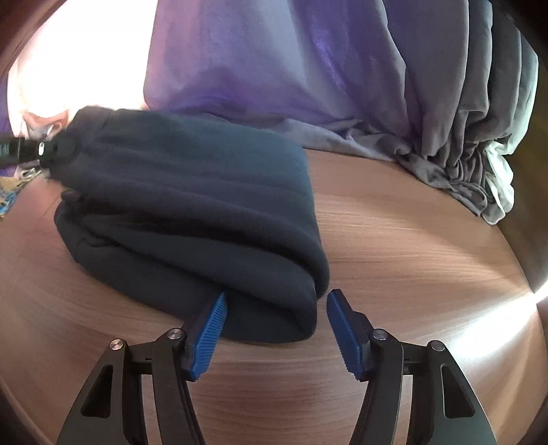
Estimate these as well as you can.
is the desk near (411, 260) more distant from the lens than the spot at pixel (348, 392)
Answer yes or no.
yes

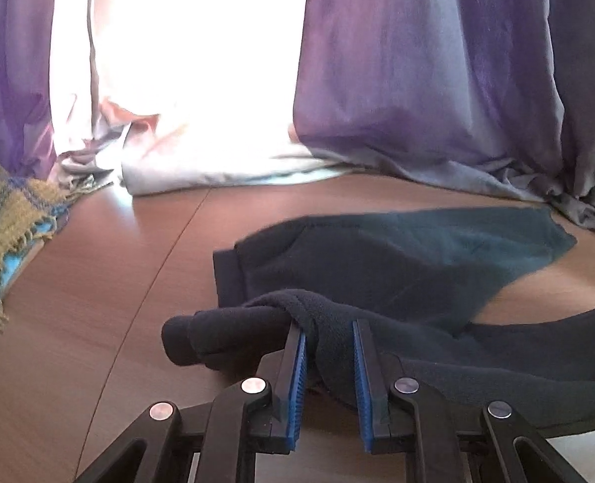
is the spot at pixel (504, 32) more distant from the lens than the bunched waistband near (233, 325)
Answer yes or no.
yes

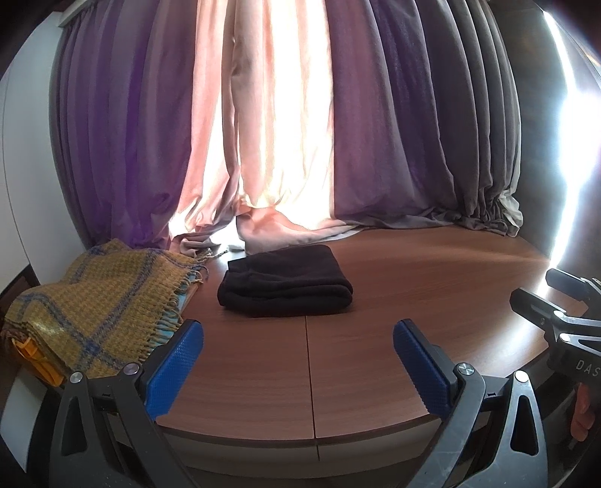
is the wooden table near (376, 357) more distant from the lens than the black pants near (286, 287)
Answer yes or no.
no

